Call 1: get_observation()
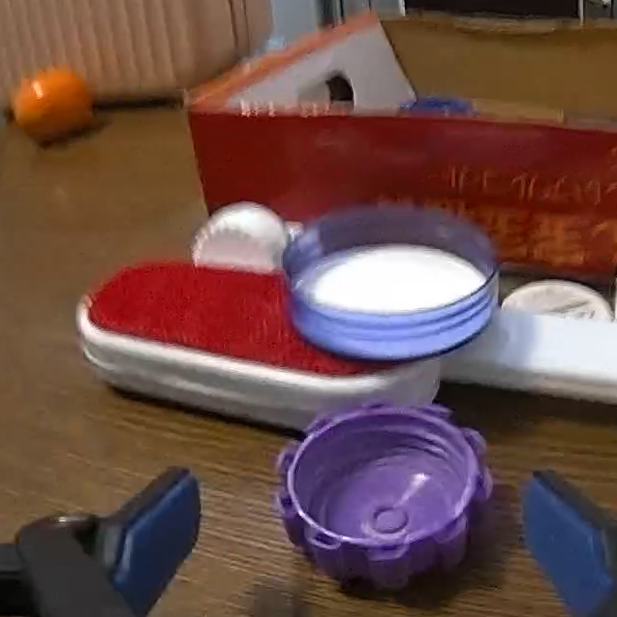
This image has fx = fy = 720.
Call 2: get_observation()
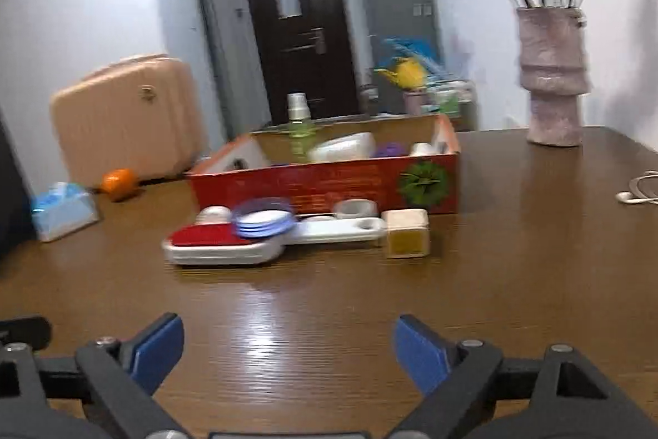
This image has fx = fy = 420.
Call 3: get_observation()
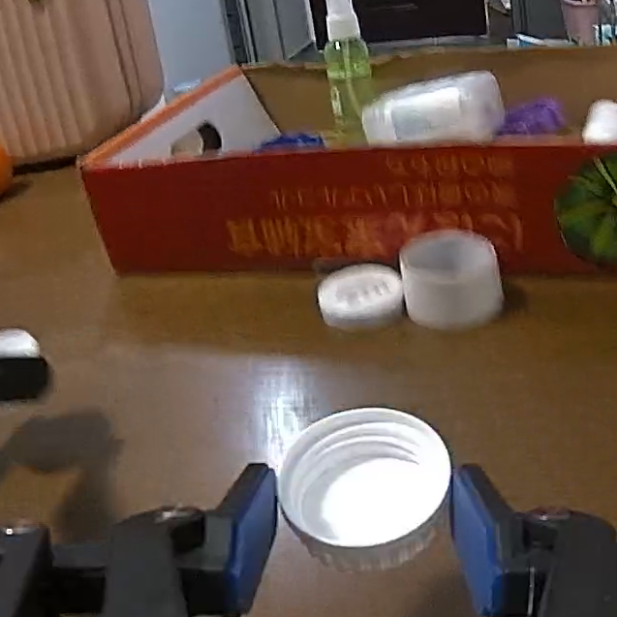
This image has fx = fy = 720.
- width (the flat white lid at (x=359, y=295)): 4 cm
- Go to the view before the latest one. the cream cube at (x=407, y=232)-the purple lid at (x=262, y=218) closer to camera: The cream cube
